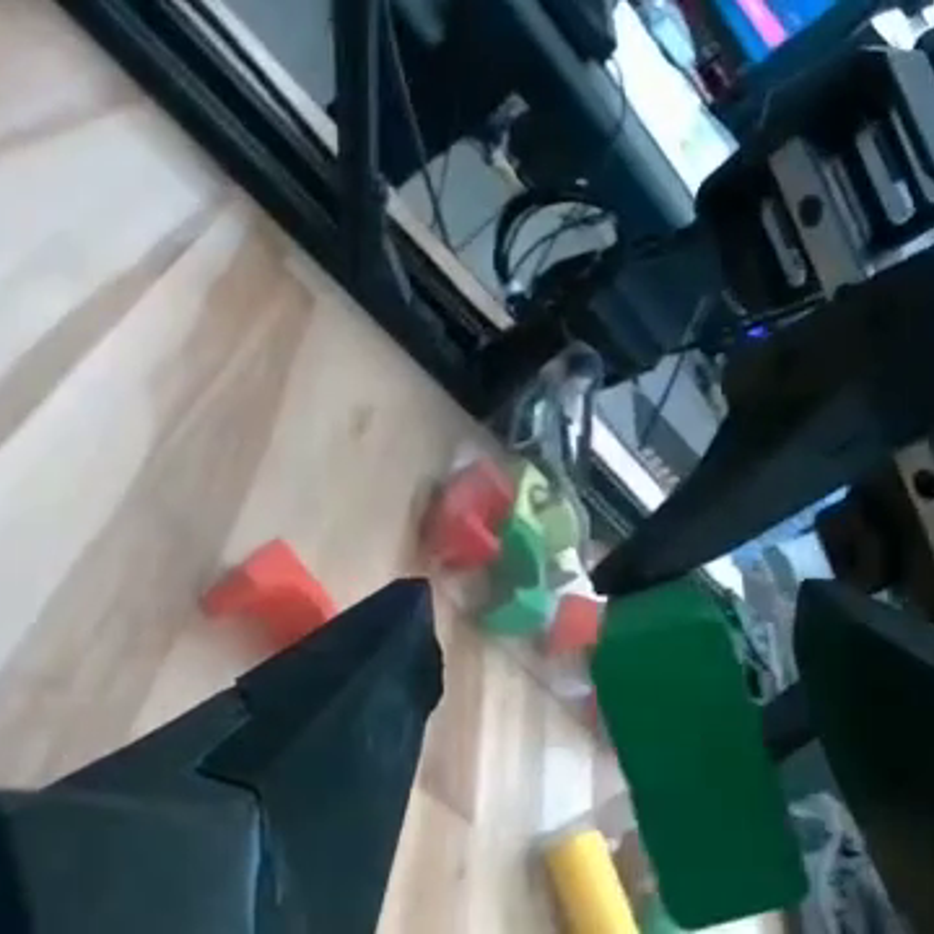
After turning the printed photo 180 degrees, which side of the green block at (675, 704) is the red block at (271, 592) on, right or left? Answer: Right
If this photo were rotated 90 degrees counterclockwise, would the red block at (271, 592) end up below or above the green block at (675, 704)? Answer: Below
